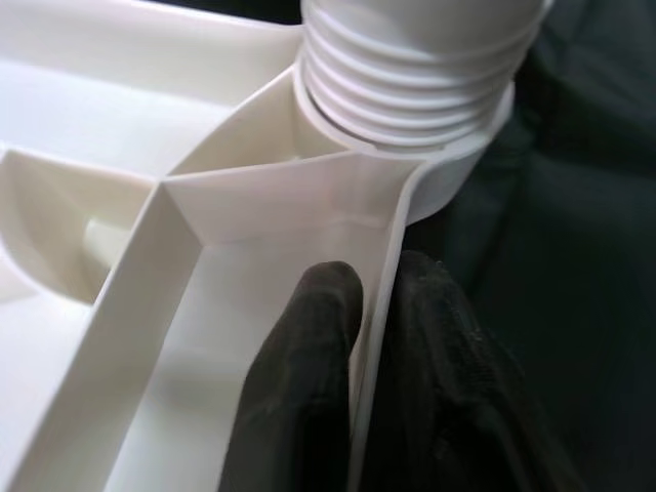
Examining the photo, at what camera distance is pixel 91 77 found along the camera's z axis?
0.179 m

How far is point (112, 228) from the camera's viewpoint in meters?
0.142

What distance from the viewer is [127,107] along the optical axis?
17.5cm

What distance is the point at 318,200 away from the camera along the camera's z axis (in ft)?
0.403

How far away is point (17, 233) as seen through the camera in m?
0.122

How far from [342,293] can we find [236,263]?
2.97 inches

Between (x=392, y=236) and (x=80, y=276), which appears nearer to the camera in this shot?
(x=392, y=236)

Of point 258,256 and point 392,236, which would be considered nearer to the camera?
point 392,236

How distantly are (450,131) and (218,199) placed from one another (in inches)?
2.70

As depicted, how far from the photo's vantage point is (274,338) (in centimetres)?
6.8

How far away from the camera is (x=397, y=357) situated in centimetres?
7.7

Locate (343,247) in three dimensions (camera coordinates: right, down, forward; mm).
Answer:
(4, 0, 139)

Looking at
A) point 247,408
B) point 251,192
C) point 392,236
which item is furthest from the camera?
point 251,192

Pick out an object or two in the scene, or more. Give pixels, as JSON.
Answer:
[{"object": "corner socket", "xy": [461, 173]}]

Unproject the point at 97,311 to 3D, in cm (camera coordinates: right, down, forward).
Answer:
(-5.7, 1.6, 10.1)

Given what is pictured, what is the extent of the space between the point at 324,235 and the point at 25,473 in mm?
96

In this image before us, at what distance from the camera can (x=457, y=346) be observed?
0.205 ft

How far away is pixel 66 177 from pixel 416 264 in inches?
4.47
